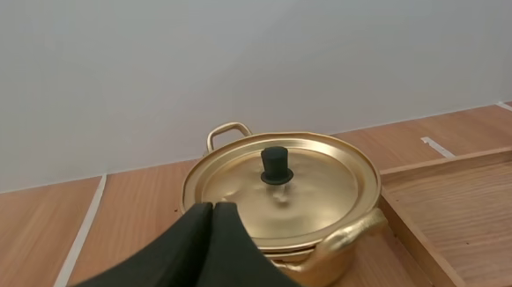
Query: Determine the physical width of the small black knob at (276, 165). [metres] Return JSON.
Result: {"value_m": 0.020}
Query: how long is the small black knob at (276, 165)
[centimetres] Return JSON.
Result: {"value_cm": 3.2}
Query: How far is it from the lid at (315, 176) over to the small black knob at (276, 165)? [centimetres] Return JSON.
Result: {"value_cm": 3.7}
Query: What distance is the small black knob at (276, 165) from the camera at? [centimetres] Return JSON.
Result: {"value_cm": 28.1}
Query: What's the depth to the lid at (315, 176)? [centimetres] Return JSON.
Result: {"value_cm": 29.1}
